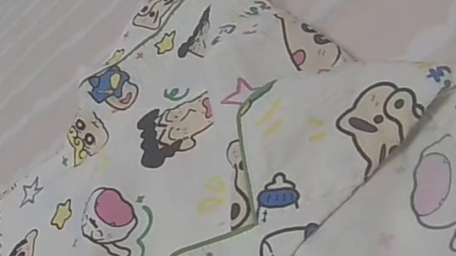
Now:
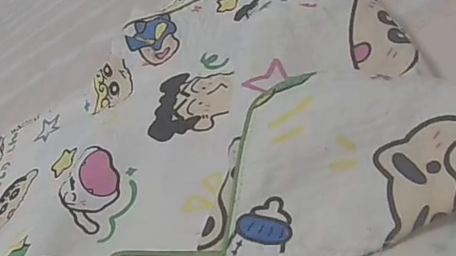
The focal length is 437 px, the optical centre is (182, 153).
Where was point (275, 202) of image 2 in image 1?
[279, 176]
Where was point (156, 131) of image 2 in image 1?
[148, 161]
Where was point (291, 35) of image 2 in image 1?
[244, 58]
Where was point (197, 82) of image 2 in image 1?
[168, 113]
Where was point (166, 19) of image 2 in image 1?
[116, 71]
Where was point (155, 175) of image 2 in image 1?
[162, 195]
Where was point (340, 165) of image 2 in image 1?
[316, 137]
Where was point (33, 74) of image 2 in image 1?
out of view
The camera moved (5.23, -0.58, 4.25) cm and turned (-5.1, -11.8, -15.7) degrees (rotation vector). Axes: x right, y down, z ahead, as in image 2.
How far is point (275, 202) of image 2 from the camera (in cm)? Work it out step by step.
In image 1: (279, 176)
Lens distortion: small
Corrected for the turn = (279, 176) rotated by (5.1, 11.8, 15.7) degrees = (372, 178)
Shift in x = 372 - 275 = 97 px
Pixels from centre = 372 - 182 = 190 px
Depth = (focal length · move right - pixels from centre · move ahead) / shift = (437 · 5.23 - 190 · 4.25) / 97 = (2285.51 - 807.5) / 97 = 1478.01 / 97 = 15.2 cm
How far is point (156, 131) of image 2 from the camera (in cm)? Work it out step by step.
In image 1: (148, 161)
Lens distortion: small
Corrected for the turn = (148, 161) rotated by (5.1, 11.8, 15.7) degrees = (242, 125)
Shift in x = 242 - 156 = 86 px
Pixels from centre = 242 - 182 = 60 px
Depth = (focal length · move right - pixels from centre · move ahead) / shift = (437 · 5.23 - 60 · 4.25) / 86 = (2285.51 - 255) / 86 = 2030.51 / 86 = 23.6 cm
